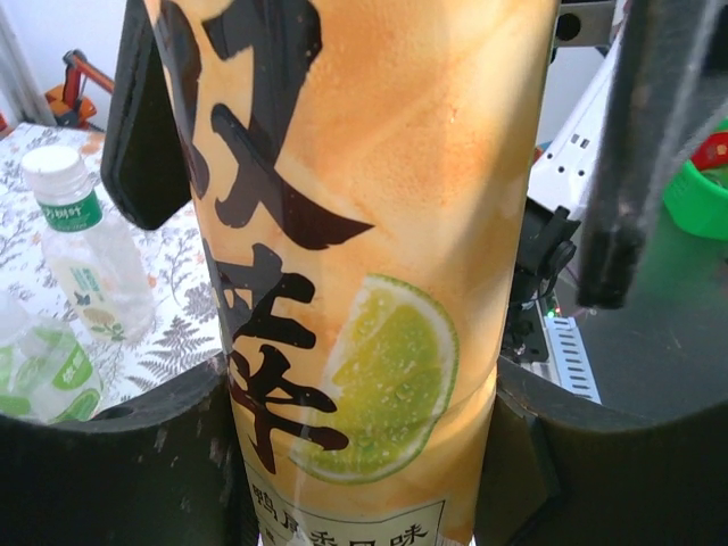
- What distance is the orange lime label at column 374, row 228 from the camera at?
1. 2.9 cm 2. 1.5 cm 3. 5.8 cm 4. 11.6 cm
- 3
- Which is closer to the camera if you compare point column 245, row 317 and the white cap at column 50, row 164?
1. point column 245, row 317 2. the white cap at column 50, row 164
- 1
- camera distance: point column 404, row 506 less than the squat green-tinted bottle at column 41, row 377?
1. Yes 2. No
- 1
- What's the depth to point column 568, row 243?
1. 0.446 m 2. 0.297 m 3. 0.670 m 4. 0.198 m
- 1
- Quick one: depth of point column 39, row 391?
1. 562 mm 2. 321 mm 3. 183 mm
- 2
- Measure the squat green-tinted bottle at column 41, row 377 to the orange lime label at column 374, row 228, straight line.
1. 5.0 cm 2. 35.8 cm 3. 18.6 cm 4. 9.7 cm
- 2
